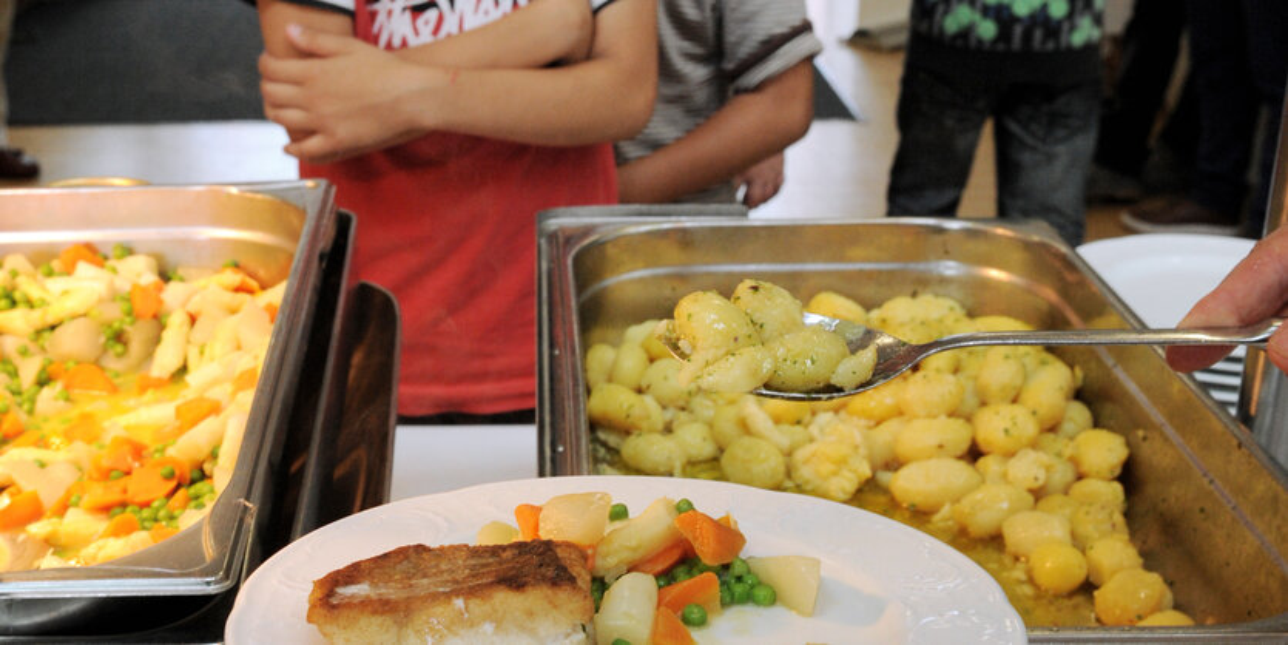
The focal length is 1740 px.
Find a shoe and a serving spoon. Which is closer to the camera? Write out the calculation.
Shoe: pixel (1179, 218), depth ≈ 252.3 cm
Serving spoon: pixel (913, 354), depth ≈ 93.6 cm
Depths: 93.6 < 252.3
Closer: serving spoon
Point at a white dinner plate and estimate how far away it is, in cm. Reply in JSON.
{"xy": [1163, 270], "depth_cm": 127.3}
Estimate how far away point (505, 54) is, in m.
1.286
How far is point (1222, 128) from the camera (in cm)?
246.0
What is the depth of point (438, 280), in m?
1.408
